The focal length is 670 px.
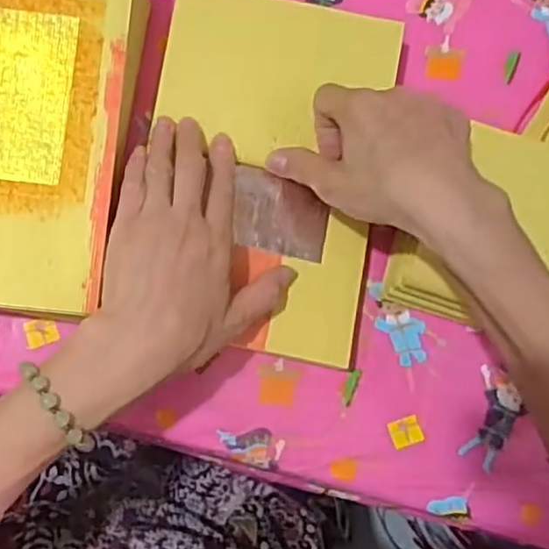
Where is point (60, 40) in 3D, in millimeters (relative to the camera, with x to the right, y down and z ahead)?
(-133, -145, 393)

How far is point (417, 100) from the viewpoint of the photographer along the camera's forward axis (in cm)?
39.5

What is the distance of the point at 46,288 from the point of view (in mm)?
374

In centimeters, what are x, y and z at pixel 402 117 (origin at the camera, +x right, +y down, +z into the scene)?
(6.8, -8.8, 38.7)

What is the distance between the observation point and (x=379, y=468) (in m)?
0.464

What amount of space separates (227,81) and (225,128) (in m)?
0.032

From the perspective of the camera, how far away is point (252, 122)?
1.444 feet

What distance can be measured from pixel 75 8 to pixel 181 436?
0.920 feet

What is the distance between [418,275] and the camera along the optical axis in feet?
1.435

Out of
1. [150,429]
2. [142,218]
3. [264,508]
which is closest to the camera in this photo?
[142,218]

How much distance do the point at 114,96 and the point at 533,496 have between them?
14.72 inches

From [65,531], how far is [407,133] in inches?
14.47

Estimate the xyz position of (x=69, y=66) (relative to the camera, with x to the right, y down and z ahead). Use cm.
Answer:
(-12.7, -12.9, 39.3)

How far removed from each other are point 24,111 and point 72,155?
41 millimetres

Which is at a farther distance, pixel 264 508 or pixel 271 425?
pixel 264 508

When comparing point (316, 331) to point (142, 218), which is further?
point (316, 331)

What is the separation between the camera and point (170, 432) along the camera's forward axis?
432 millimetres

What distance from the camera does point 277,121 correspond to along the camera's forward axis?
0.441m

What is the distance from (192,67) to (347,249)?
157mm

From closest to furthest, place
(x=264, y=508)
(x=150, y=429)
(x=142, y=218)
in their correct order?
(x=142, y=218) → (x=150, y=429) → (x=264, y=508)

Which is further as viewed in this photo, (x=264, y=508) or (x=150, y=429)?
(x=264, y=508)

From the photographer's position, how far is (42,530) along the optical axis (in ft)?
1.592

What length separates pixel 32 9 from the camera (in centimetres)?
39.0
